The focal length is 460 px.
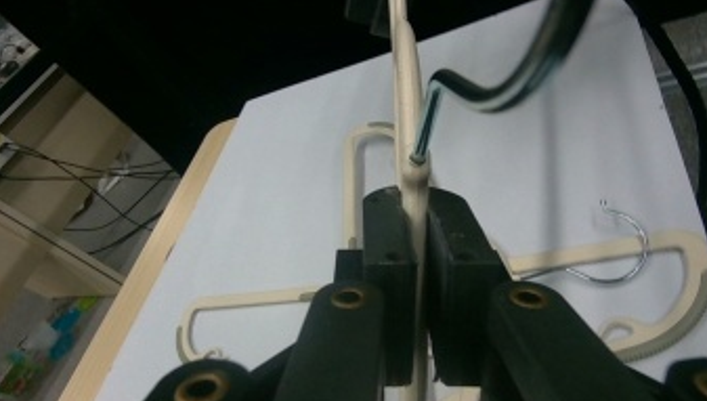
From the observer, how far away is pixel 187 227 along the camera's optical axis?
53.9cm

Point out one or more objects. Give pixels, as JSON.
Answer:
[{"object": "metal hook", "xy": [527, 57]}]

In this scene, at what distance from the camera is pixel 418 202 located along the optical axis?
0.103 metres

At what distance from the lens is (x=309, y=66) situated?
3.958 ft

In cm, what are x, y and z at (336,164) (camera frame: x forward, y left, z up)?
(47.3, 1.7, 3.7)

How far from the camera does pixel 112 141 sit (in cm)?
166.0

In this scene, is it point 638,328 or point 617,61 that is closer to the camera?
point 638,328

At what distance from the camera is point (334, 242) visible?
404 millimetres

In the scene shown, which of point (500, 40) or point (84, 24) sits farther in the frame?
point (84, 24)

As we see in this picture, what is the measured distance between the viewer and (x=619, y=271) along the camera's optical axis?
266 millimetres

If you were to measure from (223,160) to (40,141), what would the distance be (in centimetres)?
120.2

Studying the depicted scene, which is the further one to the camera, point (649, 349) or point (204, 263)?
point (204, 263)

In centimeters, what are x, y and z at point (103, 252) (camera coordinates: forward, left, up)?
(190.7, 102.7, -21.6)

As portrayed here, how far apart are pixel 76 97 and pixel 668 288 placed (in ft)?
5.797

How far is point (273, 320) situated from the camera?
0.383 metres

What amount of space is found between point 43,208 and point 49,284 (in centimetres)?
45.0

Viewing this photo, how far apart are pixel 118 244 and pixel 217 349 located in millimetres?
1719

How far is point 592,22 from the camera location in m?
0.414
